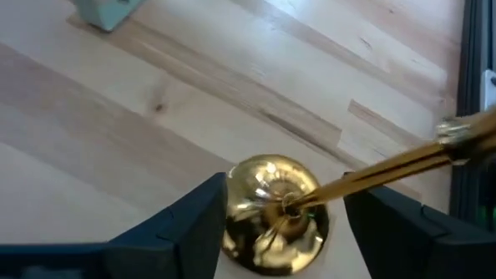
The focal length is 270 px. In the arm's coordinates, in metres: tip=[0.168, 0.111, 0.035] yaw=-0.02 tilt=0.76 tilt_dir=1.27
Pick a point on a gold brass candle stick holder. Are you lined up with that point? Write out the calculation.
Gold brass candle stick holder: at (271, 217)
Where the gripper would land, going straight down: (266, 202)
Offset right in the image ≈ 0.003 m
Offset up in the image ≈ -0.008 m
Image right, in the arm's axes = (cos(yaw), sin(yaw)) = (cos(-0.02), sin(-0.02)) = (1.000, -0.020)
Image up, in the arm's axes = (-sin(yaw), cos(yaw)) = (0.020, 1.000)
Move = offset right × image right + offset up × image up = 0.003 × (1.000, -0.020) + (-0.008) × (0.020, 1.000) = (0.003, -0.008) m
Goal = tip + move = (0.168, 0.111) + (0.003, -0.008) = (0.171, 0.103) m
Distance to move = √(0.003² + (-0.008)²) = 0.009 m
Lined up (within 0.02 m)? 0.009 < 0.02, so yes
